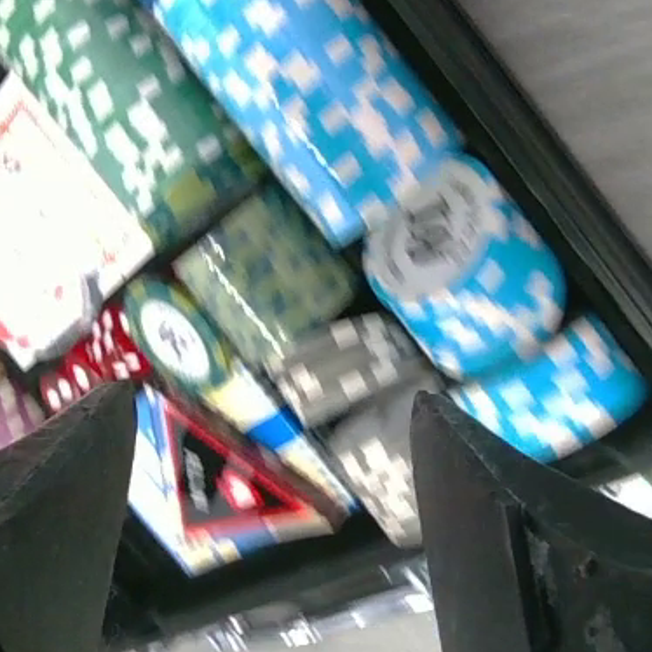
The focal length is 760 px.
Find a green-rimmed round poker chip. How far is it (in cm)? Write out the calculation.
Pixel: (173, 333)
Edge pixels: (134, 281), (214, 387)
Apparent size = √((214 − 134)² + (387 − 281)²) = 133 px
Actual size ≈ 3.9 cm
Depth = focal length × actual size / apparent size = 760 × 3.9 / 133 = 22.3 cm
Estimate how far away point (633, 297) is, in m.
0.160
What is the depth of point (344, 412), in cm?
20.9
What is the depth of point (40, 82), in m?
0.186
